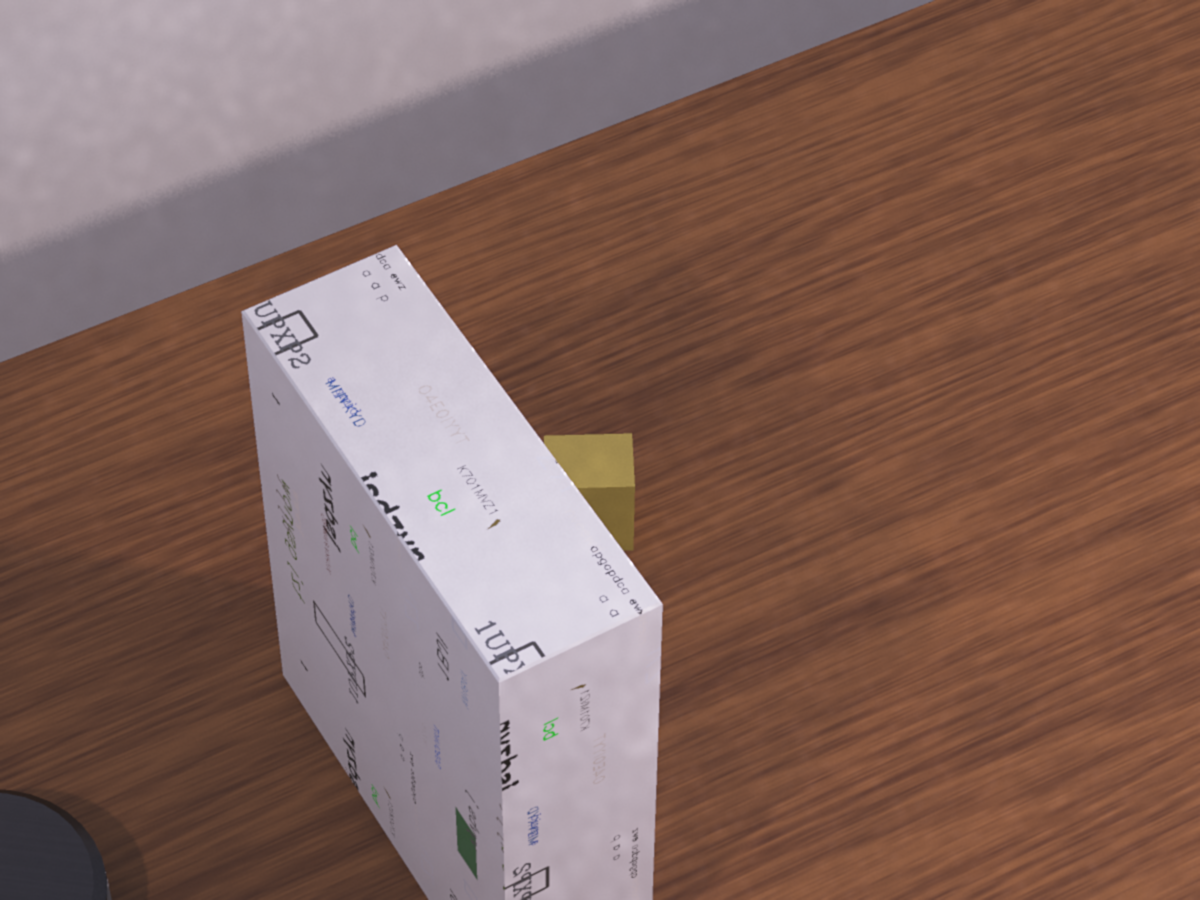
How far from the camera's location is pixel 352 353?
3.543ft

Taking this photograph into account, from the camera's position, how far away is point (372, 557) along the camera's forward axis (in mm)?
1072

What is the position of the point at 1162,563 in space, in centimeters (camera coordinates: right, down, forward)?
(20.8, 4.2, 128.3)

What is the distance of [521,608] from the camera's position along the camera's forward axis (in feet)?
3.346

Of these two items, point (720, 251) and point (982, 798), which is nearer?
point (982, 798)

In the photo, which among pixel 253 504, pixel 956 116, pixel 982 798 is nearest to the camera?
pixel 982 798

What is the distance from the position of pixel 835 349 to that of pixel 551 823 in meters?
0.326

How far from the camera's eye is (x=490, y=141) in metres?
1.661

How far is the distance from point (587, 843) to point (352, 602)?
108 mm

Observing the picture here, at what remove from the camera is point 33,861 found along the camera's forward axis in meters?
1.159

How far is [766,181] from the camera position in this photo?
1401 mm

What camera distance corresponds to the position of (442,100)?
1.623 metres

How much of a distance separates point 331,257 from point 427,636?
35.1 cm

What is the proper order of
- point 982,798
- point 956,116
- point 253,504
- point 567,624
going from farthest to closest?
point 956,116, point 253,504, point 982,798, point 567,624

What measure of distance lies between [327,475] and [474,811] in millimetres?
115

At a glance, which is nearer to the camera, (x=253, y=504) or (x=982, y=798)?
(x=982, y=798)

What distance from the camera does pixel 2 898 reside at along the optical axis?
115.0 cm

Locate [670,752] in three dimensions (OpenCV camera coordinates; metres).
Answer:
(0.025, 0.107, 1.230)

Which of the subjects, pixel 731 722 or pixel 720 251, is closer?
pixel 731 722

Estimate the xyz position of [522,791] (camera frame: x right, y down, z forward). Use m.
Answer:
(-0.024, 0.104, 1.056)

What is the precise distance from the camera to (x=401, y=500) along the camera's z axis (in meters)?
1.044

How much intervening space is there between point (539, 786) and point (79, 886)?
186 mm

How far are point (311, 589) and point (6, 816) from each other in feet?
0.425
